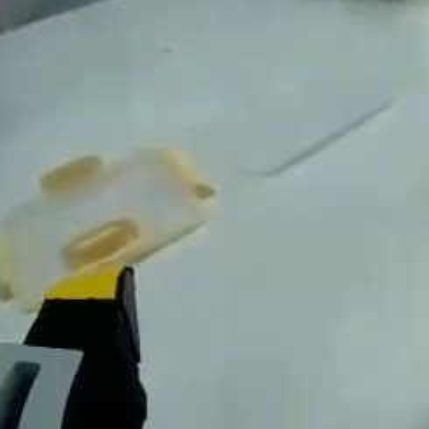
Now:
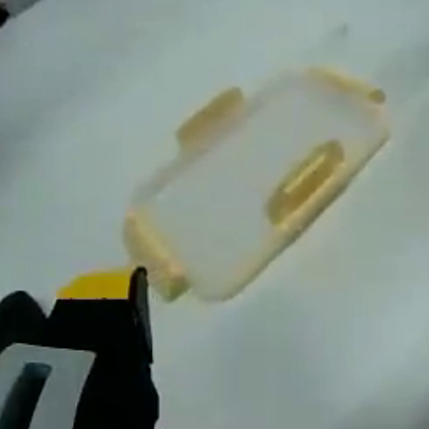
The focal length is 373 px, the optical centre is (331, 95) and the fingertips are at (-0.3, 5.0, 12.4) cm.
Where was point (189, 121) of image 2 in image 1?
[50, 174]
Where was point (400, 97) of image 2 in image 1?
[229, 193]
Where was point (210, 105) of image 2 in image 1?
[67, 166]
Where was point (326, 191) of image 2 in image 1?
[122, 256]
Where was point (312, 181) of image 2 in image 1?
[104, 246]
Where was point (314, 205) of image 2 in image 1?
[107, 264]
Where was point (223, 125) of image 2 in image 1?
[80, 183]
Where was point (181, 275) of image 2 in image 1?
[7, 284]
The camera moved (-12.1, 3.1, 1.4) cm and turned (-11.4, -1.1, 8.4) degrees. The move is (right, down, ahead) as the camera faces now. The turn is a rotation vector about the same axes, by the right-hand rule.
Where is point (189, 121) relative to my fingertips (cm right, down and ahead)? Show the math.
Same point in image 1: (50, 174)
Lens distortion: too large to triangulate
Depth ≈ 23.8 cm
Right of the camera ≈ -9.5 cm
Down from the camera ≈ 1.8 cm
Offset = (right, down, depth) − fingertips = (-9.5, 1.8, 23.8) − (-0.3, 5.0, 12.4) = (-9.2, -3.2, 11.4) cm
Between the fingers? no
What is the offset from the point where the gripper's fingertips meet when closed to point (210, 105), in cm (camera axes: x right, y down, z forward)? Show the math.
Same point in image 1: (67, 166)
Lens distortion: too large to triangulate
Depth ≈ 24.8 cm
Right of the camera ≈ -8.3 cm
Down from the camera ≈ 0.7 cm
Offset = (right, down, depth) − fingertips = (-8.3, 0.7, 24.8) − (-0.3, 5.0, 12.4) = (-8.0, -4.3, 12.4) cm
Between the fingers? no
